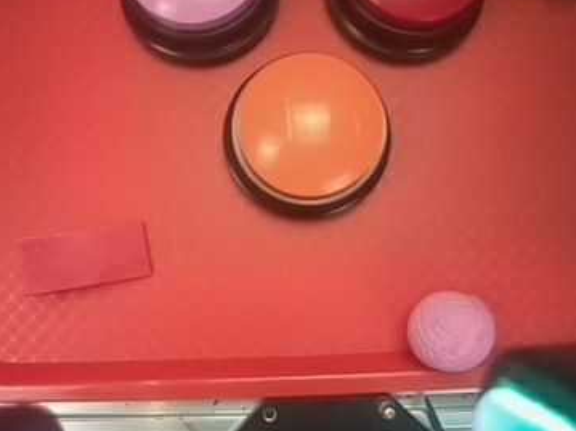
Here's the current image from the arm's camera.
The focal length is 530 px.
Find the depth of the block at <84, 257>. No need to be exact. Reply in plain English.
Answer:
It's roughly 29 centimetres from the lens.
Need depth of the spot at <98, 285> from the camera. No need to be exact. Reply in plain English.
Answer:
I'd say 29 centimetres.
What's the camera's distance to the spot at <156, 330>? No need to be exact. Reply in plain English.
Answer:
The depth is 29 centimetres.
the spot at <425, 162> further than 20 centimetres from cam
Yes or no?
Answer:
yes
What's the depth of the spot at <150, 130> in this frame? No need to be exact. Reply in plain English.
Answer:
It's about 30 centimetres away.
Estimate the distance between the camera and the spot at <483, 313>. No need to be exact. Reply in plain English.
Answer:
28 centimetres.
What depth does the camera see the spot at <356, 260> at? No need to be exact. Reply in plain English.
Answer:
It's about 29 centimetres away.
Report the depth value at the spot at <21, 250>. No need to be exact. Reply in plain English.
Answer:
Approximately 29 centimetres.
